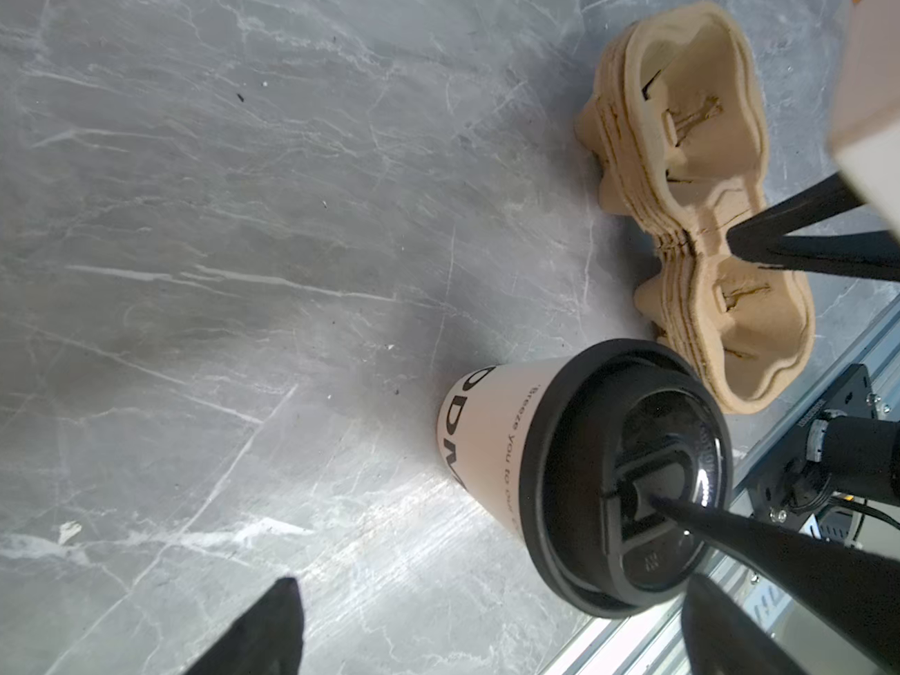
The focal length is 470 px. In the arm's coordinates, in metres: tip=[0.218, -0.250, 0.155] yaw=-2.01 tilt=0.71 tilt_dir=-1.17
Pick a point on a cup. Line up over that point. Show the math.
Cup: pixel (597, 430)
Spot straight below the gripper: (346, 463)
Offset right in the picture ≈ 0.049 m
Offset up in the picture ≈ 0.026 m
Picture right, in the arm's axes = (cos(yaw), sin(yaw)) = (cos(-2.01), sin(-2.01)) = (-0.425, -0.905)
Picture up, in the arm's axes = (-sin(yaw), cos(yaw)) = (0.905, -0.425)
Move = offset right × picture right + offset up × picture up = 0.049 × (-0.425, -0.905) + 0.026 × (0.905, -0.425) = (0.003, -0.055) m
New position = tip + move = (0.218, -0.250) + (0.003, -0.055) = (0.221, -0.305) m
Length of the move = √(0.003² + (-0.055)²) = 0.055 m
Lined up before moving (within 0.02 m)? 0.055 ≥ 0.02, so no
